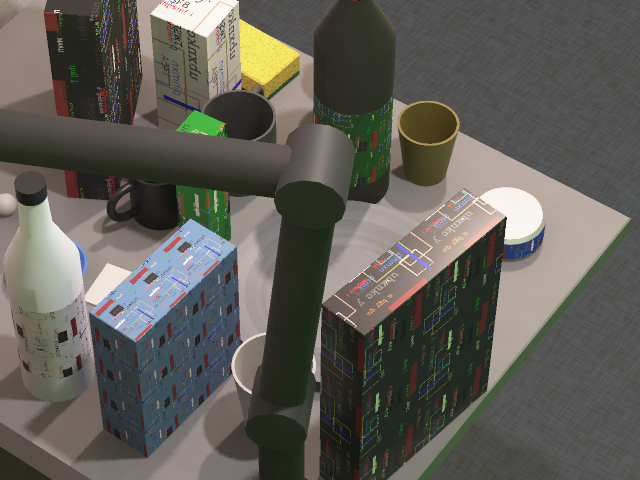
[request] Which is more close to camera, the cup at 427,141 or the point at 399,86? Answer in a sentence.
[reply] Between the point at 399,86 and the cup at 427,141, the nearer to the camera turns out to be the cup at 427,141.
[request] Which is more close to camera, the point at 69,385 or the point at 565,174? Answer in a sentence.
[reply] Between the point at 565,174 and the point at 69,385, the nearer to the camera turns out to be the point at 69,385.
[request] What distance separates the box at 409,341 from the camera? Round it. Answer in a sentence.
[reply] Measured from the camera, the box at 409,341 is 1.9 m away.
[request] What's the distance from my viewpoint to the point at 488,344? Round it. Answer in a sentence.
[reply] In camera coordinates, the point at 488,344 has a depth of 2.1 m.
